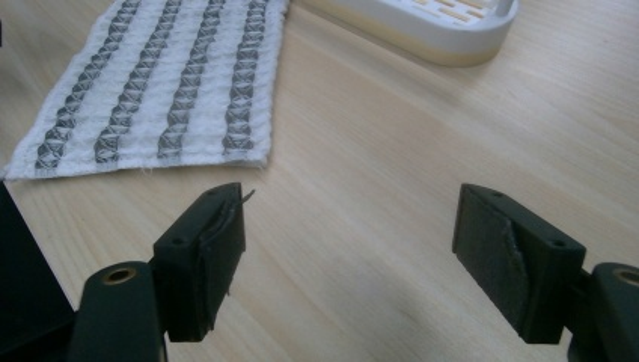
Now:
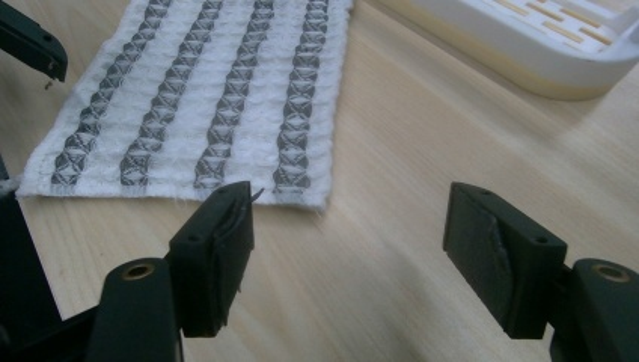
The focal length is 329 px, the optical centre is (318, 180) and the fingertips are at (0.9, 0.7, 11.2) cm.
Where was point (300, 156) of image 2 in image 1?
[244, 126]
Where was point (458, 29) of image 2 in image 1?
[372, 19]
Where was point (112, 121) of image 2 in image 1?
[84, 115]
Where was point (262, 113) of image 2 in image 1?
[213, 98]
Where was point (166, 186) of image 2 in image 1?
[134, 159]
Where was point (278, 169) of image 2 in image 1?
[226, 137]
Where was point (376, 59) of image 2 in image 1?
[307, 49]
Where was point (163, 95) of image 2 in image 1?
[128, 92]
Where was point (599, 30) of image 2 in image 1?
[481, 11]
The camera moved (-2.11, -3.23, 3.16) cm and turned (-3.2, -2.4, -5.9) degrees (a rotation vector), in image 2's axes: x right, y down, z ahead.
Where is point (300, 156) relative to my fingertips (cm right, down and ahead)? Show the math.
Same point in image 1: (244, 126)
Lens distortion: small
With the camera's turn undone = (244, 126) rotated by (3.2, 2.4, 5.9) degrees = (264, 101)
Disparity in y = 101 - 156 = -55 px
Pixels from centre = 101 - 180 = -79 px
Depth = (focal length · move down - pixels from centre · move ahead) / disparity = (329 · (-3.23) - (-79) · 3.16) / (-55) = (-1062.67 - (-249.64)) / (-55) = -813.03 / (-55) = 14.8 cm
Right of the camera = (x - centre x) · depth / focal length = (300 - 318) · 14.8 / 329 = -0.8 cm
Down from the camera = (y - centre y) · depth / focal length = (156 - 180) · 14.8 / 329 = -1.1 cm
Offset = (right, down, depth) - fingertips = (-0.8, -1.1, 14.8) - (0.9, 0.7, 11.2) = (-1.7, -1.8, 3.6) cm
Between the fingers? no
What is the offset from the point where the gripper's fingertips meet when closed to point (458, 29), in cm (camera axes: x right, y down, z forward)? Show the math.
Same point in image 1: (372, 19)
Lens distortion: small
With the camera's turn undone = (372, 19) rotated by (3.2, 2.4, 5.9) degrees = (406, 1)
Disparity in x = 406 - 458 = -52 px
Pixels from centre = 406 - 318 = 88 px
Depth = (focal length · move right - pixels from centre · move ahead) / disparity = (329 · (-2.11) - 88 · 3.16) / (-52) = (-694.19 - 278.08) / (-52) = -972.27 / (-52) = 18.7 cm
Right of the camera = (x - centre x) · depth / focal length = (458 - 318) · 18.7 / 329 = 8.0 cm
Down from the camera = (y - centre y) · depth / focal length = (29 - 180) · 18.7 / 329 = -8.6 cm
Offset = (right, down, depth) - fingertips = (8.0, -8.6, 18.7) - (0.9, 0.7, 11.2) = (7.1, -9.3, 7.5) cm
Between the fingers? no
